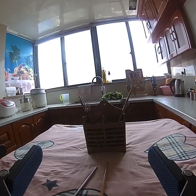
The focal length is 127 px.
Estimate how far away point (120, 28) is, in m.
2.031
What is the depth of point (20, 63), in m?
2.021
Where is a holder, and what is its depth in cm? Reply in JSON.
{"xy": [104, 137], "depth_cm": 43.3}
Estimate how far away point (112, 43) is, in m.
2.124
